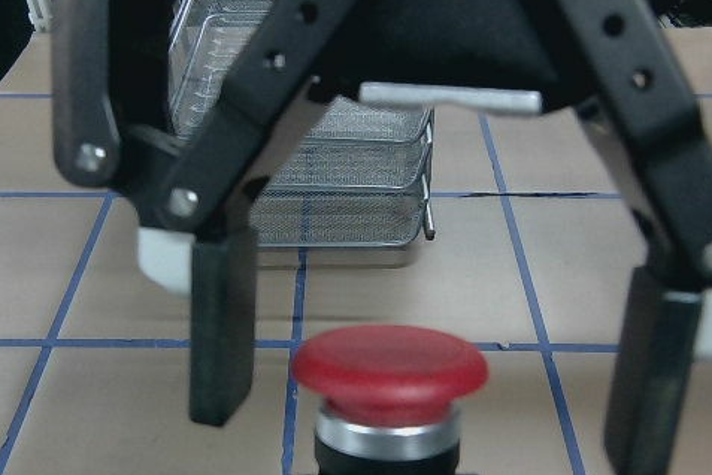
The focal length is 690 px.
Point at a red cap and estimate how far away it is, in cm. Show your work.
Pixel: (387, 375)
Opposite edges: (294, 376), (487, 376)
Apparent size = 487 - 294 = 193 px
Actual size ≈ 3.7 cm
Distance = focal length * actual size / apparent size = 690 * 3.7 / 193 = 13.2 cm
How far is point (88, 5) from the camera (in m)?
0.124
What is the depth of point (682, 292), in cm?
12.0
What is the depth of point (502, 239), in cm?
77.7
